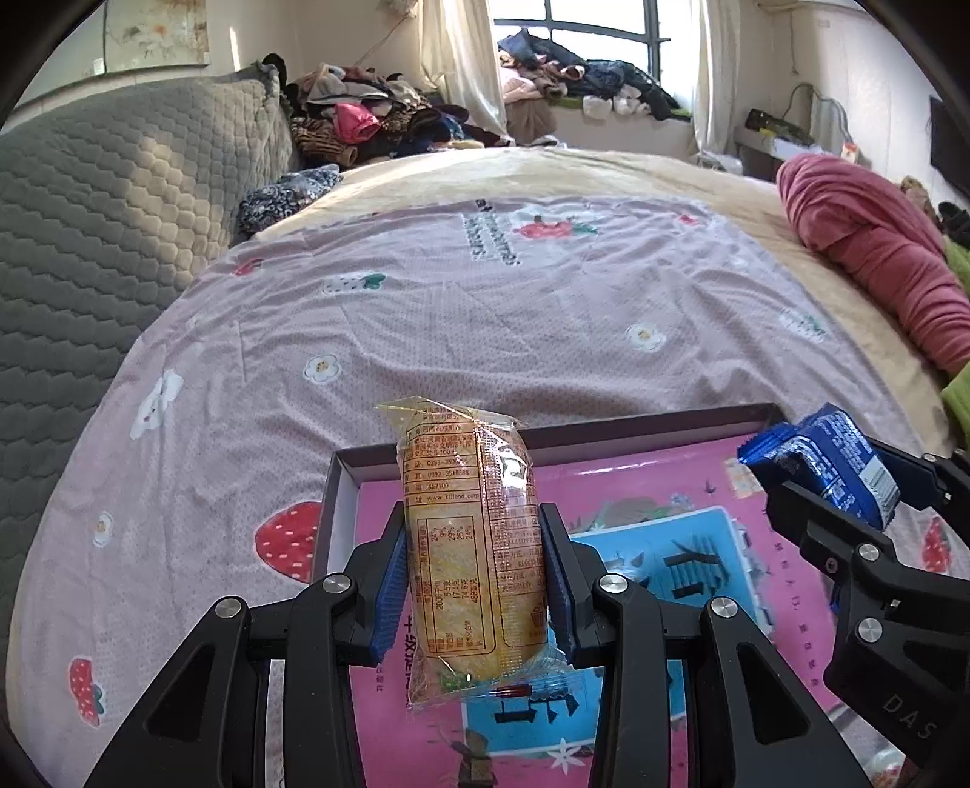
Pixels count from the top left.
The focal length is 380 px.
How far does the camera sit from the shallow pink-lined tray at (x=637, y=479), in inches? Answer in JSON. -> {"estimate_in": 8.4}
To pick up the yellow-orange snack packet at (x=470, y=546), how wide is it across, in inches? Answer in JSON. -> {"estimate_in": 1.5}
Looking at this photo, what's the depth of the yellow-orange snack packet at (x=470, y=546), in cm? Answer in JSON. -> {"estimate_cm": 9.9}
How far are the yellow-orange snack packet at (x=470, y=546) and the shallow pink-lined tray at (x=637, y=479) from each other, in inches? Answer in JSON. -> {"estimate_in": 6.0}
